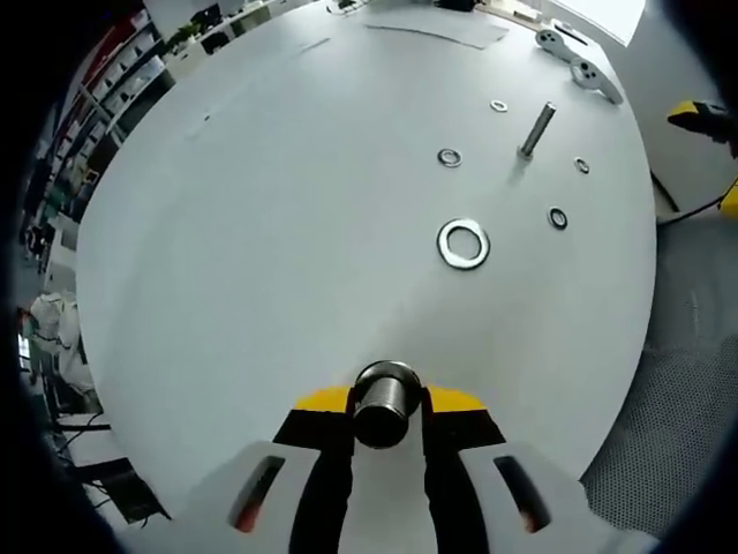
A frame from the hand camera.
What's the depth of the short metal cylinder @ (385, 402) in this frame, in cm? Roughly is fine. Roughly 8 cm.
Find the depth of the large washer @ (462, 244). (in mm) Roughly 156 mm.
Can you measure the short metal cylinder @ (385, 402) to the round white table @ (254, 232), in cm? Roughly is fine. Roughly 16 cm.
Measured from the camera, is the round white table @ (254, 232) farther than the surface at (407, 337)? Yes.
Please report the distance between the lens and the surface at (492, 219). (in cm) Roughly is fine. Roughly 16 cm.
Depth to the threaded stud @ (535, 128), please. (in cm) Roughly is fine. Roughly 14 cm.
